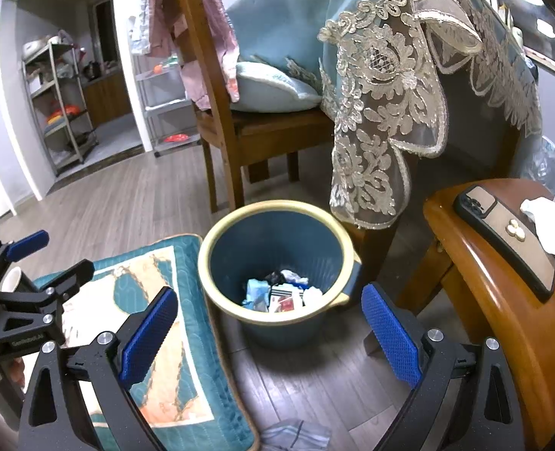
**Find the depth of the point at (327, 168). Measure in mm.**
Maybe 1107 millimetres.

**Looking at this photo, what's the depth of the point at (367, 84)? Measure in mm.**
217 millimetres, roughly.

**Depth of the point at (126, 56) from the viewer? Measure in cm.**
I'd say 98 centimetres.

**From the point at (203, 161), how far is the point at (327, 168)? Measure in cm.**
approx 68 centimetres

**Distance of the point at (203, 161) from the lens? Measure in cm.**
It's about 125 centimetres away.

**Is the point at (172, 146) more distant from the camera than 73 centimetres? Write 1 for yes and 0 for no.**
1

